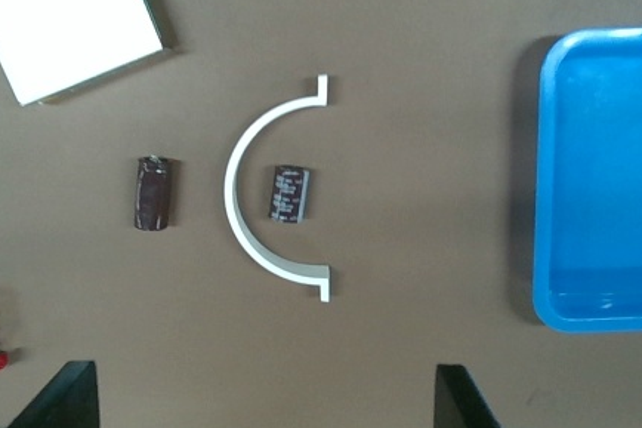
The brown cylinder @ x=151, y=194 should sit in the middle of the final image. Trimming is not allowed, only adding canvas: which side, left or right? Left.
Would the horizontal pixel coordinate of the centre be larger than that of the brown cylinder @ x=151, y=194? Yes.
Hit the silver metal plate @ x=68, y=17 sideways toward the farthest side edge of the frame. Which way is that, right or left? Right.
